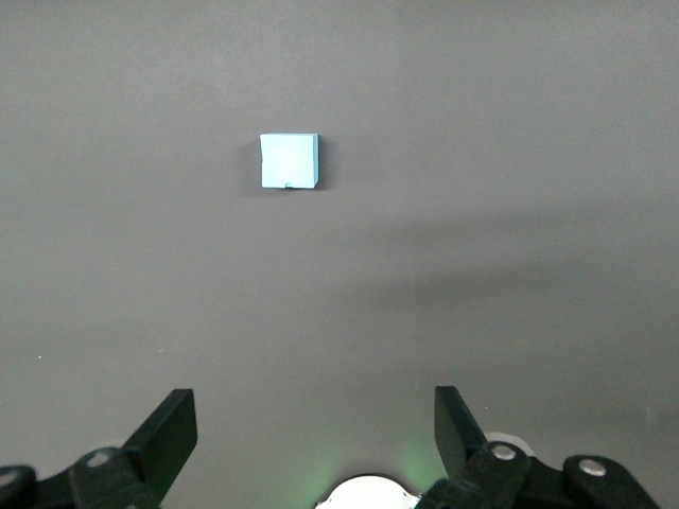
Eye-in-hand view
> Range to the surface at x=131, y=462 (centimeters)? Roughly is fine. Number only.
11
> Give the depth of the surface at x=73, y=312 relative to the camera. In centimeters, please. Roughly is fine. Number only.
60
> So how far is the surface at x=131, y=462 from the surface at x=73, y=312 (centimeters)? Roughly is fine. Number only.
59
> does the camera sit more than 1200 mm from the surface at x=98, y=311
No
